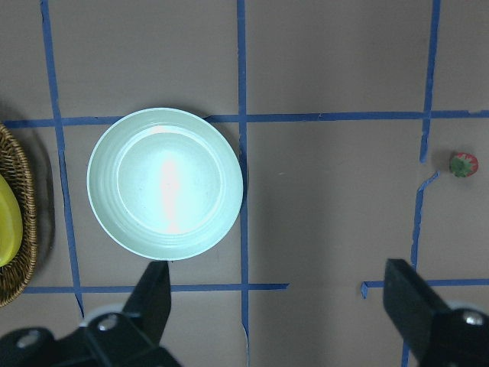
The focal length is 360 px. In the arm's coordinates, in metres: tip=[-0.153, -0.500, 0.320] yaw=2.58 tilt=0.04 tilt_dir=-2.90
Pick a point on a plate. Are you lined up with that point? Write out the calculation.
Plate: at (165, 179)
Where the gripper would land: (258, 168)
Offset right in the picture ≈ -0.123 m
Offset up in the picture ≈ -0.011 m
Picture right, in the arm's axes = (cos(yaw), sin(yaw)) = (cos(2.58), sin(2.58)) = (-0.846, 0.533)
Picture up, in the arm's axes = (-sin(yaw), cos(yaw)) = (-0.533, -0.846)
Move = offset right × picture right + offset up × picture up = -0.123 × (-0.846, 0.533) + (-0.011) × (-0.533, -0.846) = (0.110, -0.056) m
Target = tip + move = (-0.153, -0.500) + (0.110, -0.056) = (-0.043, -0.556) m
Length of the move = √(0.110² + (-0.056)²) = 0.123 m
Lined up (within 0.02 m)? 0.123 ≥ 0.02, so no
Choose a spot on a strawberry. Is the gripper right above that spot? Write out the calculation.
Strawberry: at (464, 164)
Where the gripper would land: (258, 168)
Offset right in the picture ≈ 0.258 m
Offset up in the picture ≈ 0.005 m
Picture right, in the arm's axes = (cos(yaw), sin(yaw)) = (cos(2.58), sin(2.58)) = (-0.846, 0.533)
Picture up, in the arm's axes = (-sin(yaw), cos(yaw)) = (-0.533, -0.846)
Move = offset right × picture right + offset up × picture up = 0.258 × (-0.846, 0.533) + 0.005 × (-0.533, -0.846) = (-0.221, 0.133) m
Target = tip + move = (-0.153, -0.500) + (-0.221, 0.133) = (-0.374, -0.367) m
Length of the move = √((-0.221)² + 0.133²) = 0.258 m
Lined up (within 0.02 m)? 0.258 ≥ 0.02, so no
